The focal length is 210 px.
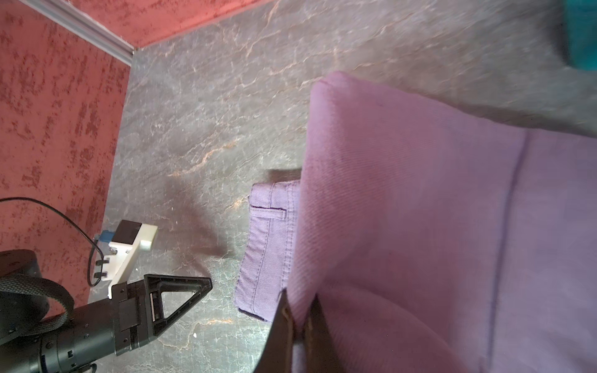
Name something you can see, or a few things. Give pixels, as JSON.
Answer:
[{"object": "cloth", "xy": [420, 210]}]

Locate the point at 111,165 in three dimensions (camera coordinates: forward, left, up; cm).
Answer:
(57.4, 50.2, 4.3)

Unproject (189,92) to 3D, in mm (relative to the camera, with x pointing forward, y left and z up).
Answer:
(444, 224, 178)

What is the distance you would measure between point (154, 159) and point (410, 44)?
0.512 m

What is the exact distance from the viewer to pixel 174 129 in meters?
0.447

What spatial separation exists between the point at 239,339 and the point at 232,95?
382 mm

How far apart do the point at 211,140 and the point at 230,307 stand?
0.273m

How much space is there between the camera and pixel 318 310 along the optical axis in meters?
0.078

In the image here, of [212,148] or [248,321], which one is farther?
[212,148]

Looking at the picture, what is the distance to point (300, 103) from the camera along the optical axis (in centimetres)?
33.1

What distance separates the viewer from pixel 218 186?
37.6cm

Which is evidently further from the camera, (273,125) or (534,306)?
(273,125)

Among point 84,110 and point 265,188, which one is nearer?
point 265,188

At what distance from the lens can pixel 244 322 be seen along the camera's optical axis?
0.316 metres

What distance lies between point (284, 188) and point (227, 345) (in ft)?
0.804

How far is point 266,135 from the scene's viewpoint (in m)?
0.349

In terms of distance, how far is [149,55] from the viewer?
1.724ft

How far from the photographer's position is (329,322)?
0.279 feet
